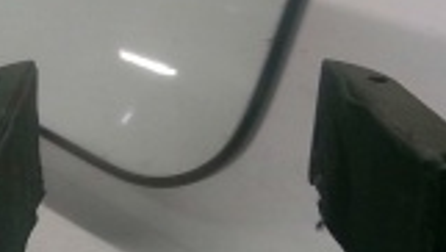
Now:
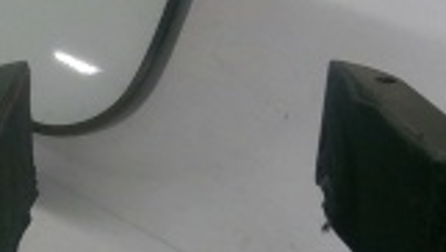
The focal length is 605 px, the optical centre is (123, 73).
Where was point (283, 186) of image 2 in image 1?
hidden
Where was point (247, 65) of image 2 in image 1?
hidden
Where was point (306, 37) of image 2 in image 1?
[400, 66]
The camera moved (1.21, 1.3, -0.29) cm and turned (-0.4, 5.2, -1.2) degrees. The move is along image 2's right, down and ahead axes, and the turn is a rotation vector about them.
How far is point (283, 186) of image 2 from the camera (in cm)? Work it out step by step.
In image 1: hidden, so can't triangulate
Depth ≈ 19.4 cm
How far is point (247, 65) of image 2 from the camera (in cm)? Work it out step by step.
In image 1: hidden, so can't triangulate
Depth ≈ 23.9 cm
